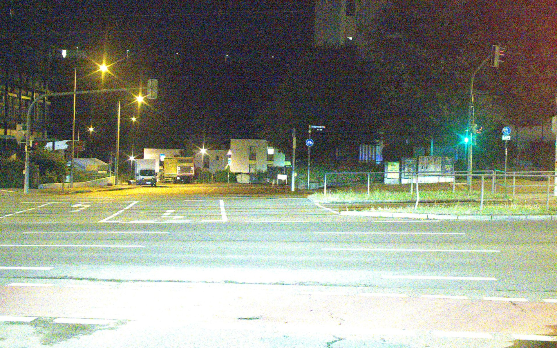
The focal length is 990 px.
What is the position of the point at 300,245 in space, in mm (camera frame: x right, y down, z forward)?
(416, 1322, 17560)

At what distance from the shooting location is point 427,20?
53713 millimetres

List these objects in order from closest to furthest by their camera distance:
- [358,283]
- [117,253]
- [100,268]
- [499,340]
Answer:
[499,340], [358,283], [100,268], [117,253]

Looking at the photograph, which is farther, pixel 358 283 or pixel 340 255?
pixel 340 255

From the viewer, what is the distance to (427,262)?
15264 mm

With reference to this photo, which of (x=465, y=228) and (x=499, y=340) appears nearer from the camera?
(x=499, y=340)

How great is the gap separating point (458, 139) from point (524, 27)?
7714 mm

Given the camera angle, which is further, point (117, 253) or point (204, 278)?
point (117, 253)

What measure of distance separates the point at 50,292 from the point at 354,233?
32.0ft

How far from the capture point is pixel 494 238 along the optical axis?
63.1 feet

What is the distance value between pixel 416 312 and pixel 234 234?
388 inches

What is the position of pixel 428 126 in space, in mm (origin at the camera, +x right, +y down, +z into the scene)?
(7874, -2241, 51525)

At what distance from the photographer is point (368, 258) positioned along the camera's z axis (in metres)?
15.7

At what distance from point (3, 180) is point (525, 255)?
146 feet

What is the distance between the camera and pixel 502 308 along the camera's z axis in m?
10.8

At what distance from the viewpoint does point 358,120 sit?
57.6 m

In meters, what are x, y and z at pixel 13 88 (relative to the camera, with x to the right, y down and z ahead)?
(-18.26, -5.66, 68.94)

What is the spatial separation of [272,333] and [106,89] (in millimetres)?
44480

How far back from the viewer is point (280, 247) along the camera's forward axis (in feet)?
56.8

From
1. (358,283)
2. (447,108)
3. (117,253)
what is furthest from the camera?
(447,108)

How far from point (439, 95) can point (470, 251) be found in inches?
1368

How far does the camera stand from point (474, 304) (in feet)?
36.7

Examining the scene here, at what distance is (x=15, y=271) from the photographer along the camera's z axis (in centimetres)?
1331
